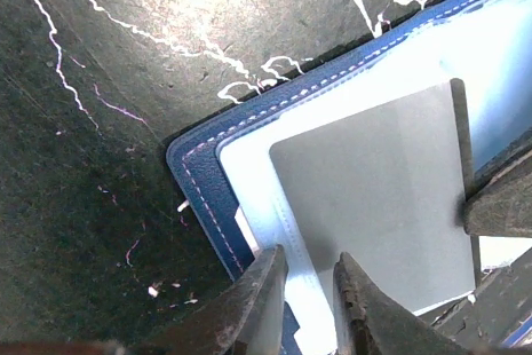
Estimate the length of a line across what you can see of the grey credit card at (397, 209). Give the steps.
Real size ≈ 5.5 cm
Edge pixels: (305, 243), (465, 185)
Size in the image = √((465 − 305)² + (243 − 185)²) = 170 px
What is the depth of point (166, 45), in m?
0.11
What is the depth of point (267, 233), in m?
0.14
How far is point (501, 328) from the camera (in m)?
0.27
